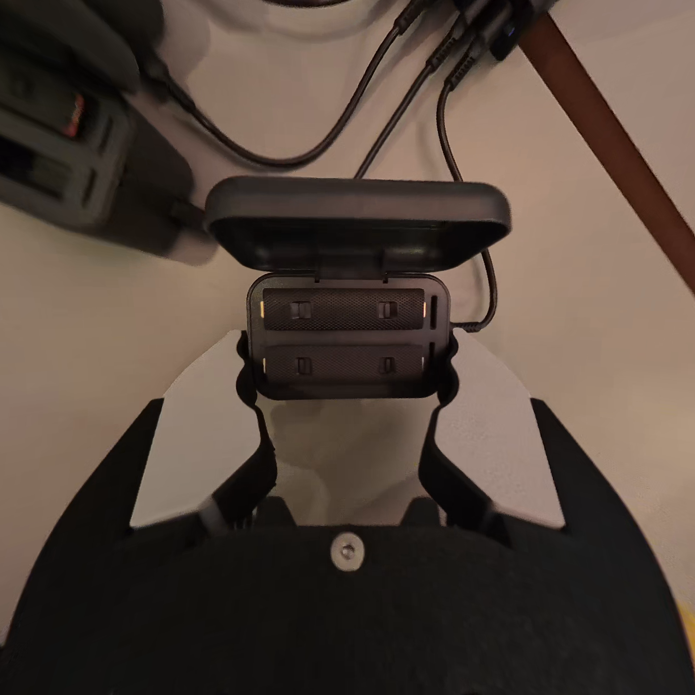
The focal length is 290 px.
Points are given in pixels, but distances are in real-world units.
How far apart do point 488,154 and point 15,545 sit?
0.33 m

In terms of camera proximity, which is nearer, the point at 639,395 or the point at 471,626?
the point at 471,626

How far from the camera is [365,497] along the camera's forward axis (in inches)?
6.85

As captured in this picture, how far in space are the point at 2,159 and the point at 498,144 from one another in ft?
0.66

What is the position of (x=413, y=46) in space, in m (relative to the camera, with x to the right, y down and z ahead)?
(0.032, -0.144, 0.140)

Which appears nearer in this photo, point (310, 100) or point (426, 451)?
point (426, 451)

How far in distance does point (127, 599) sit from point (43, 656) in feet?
0.04

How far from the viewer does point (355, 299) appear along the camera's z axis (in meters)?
0.10

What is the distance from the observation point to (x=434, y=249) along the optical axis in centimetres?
9.6

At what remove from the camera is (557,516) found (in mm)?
58

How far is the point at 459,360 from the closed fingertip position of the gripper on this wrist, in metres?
0.06

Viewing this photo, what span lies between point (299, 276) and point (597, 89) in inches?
7.30

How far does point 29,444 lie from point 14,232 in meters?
0.11

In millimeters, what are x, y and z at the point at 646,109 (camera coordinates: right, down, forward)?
(155, -124, 152)

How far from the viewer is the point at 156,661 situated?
0.127 feet

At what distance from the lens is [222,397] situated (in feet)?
0.28

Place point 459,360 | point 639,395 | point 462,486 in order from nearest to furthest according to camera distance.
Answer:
1. point 462,486
2. point 459,360
3. point 639,395

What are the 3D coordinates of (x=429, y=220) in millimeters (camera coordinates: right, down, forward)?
(19, -30, 69)

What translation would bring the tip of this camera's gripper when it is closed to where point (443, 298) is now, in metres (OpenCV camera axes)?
(0.035, -0.009, -0.036)

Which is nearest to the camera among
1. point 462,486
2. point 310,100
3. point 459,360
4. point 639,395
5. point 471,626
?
point 471,626

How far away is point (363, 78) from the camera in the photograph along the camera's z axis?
0.13 m

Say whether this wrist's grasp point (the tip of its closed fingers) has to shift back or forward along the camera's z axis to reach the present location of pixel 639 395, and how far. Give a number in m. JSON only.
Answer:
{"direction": "forward", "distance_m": 0.032}

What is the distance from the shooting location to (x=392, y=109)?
144 mm

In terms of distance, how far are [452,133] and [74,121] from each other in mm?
153

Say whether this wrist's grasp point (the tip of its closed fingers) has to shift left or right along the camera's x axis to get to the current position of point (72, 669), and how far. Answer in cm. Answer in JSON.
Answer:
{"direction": "left", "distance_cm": 3.7}

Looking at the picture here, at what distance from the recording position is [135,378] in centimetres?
15.5
